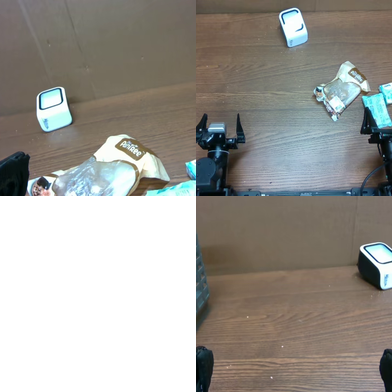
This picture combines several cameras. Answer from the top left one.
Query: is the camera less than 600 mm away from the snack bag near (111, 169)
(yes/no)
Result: yes
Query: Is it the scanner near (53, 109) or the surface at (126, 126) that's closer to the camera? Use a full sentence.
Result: Between the scanner near (53, 109) and the surface at (126, 126), the one closer to the camera is the surface at (126, 126).
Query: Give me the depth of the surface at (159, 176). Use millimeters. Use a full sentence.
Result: The range from the camera to the surface at (159, 176) is 264 mm.
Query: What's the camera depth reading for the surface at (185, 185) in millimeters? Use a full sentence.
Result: The distance from the camera to the surface at (185, 185) is 225 mm.
